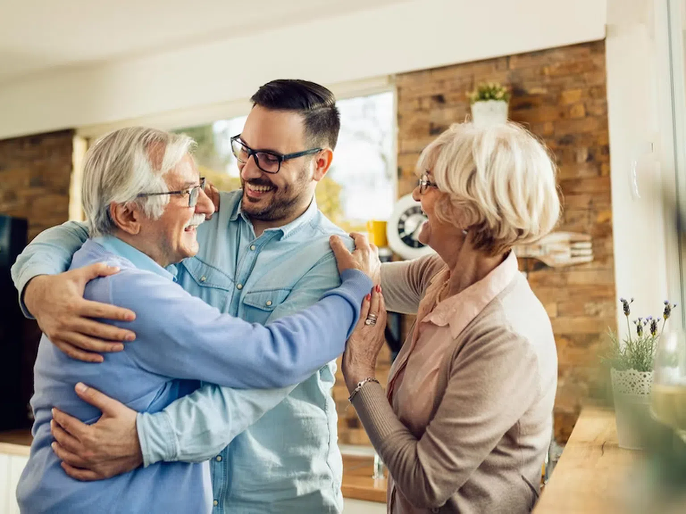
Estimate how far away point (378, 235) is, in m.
3.828
